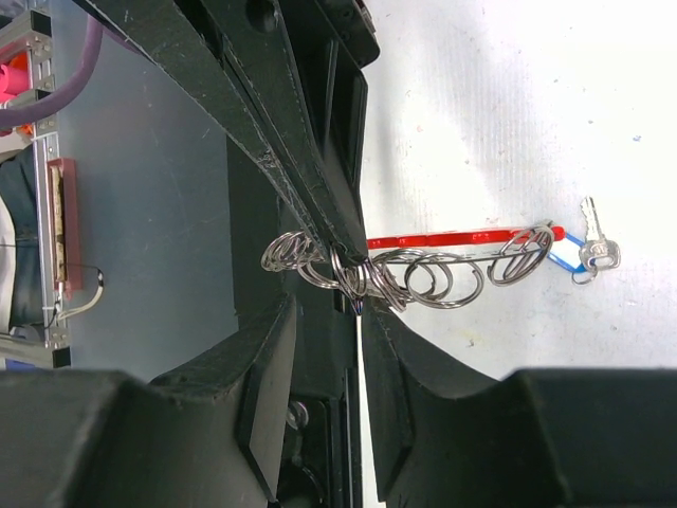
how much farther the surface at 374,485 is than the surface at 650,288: 0.117m
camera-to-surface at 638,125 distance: 0.279m
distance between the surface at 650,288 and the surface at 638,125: 0.111m
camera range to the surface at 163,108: 0.523m
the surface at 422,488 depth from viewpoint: 0.064m
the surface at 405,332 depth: 0.103m
